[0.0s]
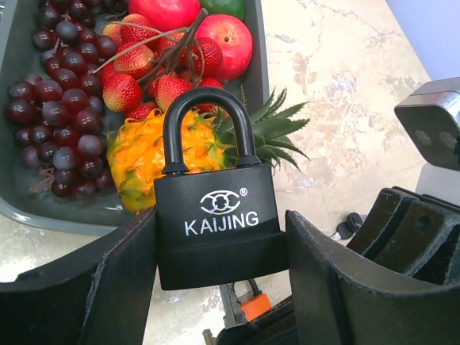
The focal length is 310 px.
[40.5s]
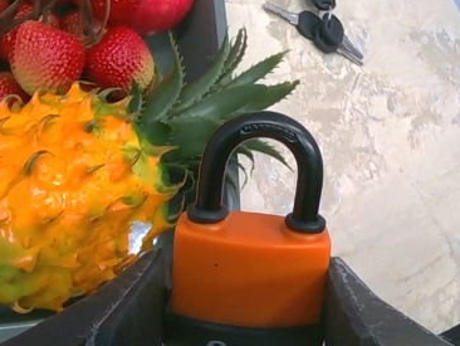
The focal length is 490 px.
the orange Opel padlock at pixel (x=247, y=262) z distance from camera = 5 in
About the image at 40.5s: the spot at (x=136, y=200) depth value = 9 in
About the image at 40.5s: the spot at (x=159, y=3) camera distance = 12 in
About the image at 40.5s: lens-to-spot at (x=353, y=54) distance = 18 in
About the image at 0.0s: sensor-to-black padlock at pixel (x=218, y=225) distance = 5 in
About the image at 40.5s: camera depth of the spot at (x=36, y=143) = 8 in
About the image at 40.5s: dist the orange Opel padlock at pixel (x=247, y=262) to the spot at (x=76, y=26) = 9 in
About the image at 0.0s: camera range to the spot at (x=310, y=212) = 16 in
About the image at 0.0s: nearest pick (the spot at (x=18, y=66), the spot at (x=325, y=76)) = the spot at (x=18, y=66)
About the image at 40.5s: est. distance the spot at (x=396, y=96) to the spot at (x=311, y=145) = 16 in
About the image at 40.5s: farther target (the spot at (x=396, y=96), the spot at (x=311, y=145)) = the spot at (x=396, y=96)
